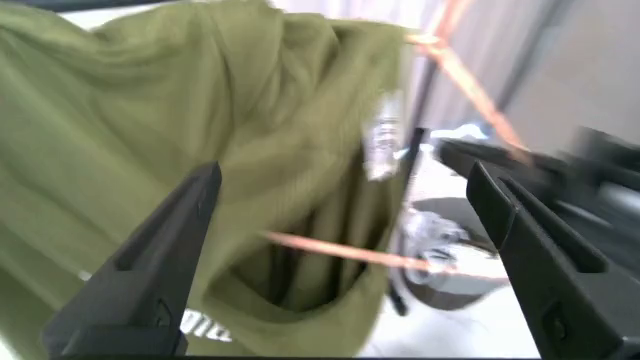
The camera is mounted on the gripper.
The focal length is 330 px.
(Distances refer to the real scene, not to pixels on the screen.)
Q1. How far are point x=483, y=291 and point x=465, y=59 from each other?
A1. 1.10 meters

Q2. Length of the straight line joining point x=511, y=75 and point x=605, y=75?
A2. 0.43 meters

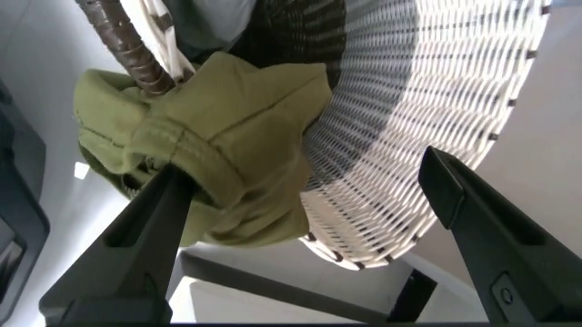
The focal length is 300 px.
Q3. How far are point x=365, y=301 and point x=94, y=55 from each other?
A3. 1.00 meters

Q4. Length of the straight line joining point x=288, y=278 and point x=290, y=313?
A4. 0.12 meters

